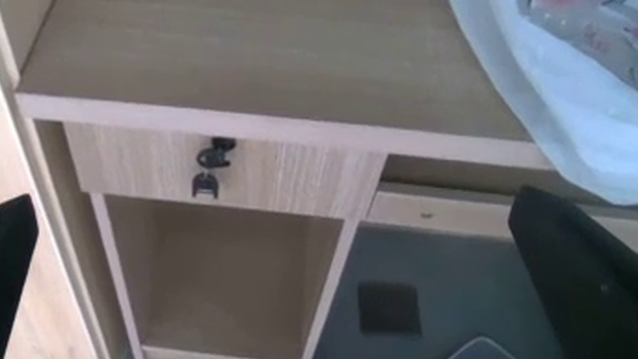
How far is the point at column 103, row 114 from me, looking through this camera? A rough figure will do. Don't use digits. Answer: forty-seven centimetres
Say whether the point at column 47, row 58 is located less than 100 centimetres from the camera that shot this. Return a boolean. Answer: true
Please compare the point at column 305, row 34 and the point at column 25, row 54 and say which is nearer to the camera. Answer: the point at column 25, row 54
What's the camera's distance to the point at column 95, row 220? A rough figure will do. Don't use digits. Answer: sixty-nine centimetres
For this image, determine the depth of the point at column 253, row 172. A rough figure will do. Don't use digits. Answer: fifty-four centimetres
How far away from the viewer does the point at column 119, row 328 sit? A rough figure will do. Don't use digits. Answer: eighty-nine centimetres
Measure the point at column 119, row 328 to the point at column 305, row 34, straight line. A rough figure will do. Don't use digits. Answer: fifty-six centimetres
